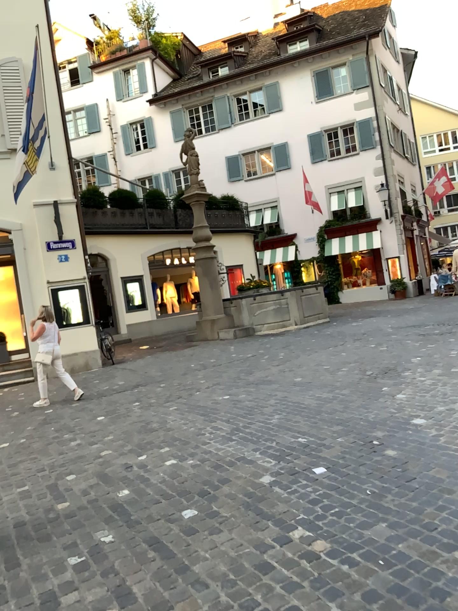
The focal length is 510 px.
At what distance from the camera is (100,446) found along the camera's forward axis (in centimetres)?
472

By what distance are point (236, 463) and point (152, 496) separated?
2.28 feet

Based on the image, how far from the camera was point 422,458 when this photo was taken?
3.44m

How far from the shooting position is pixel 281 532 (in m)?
2.73

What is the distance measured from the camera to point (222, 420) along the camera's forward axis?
4.94 meters

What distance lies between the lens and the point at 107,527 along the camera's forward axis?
3064mm

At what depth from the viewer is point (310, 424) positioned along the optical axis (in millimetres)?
4434

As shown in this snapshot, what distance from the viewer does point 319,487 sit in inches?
127

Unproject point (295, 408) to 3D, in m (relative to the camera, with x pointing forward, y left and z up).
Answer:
(4.97, -0.67, -1.07)

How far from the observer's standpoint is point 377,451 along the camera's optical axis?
367 centimetres

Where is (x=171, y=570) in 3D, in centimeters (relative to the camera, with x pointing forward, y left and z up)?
(252, 28, -135)

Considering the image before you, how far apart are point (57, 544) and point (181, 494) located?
0.82 meters

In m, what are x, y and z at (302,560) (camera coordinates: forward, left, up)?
(2.45, -0.36, -1.26)

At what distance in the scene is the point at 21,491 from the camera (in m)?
3.85
